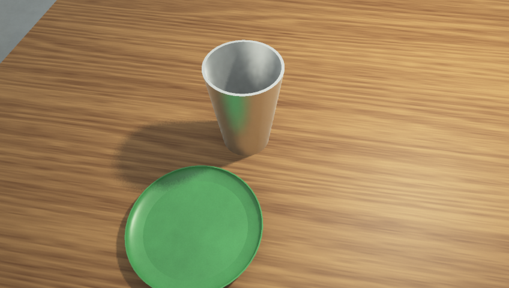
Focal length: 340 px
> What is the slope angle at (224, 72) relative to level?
84 degrees
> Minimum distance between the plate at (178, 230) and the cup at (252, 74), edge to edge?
2.9 centimeters
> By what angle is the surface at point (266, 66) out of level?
84 degrees
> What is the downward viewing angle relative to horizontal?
54 degrees
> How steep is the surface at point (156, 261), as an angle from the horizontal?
0 degrees
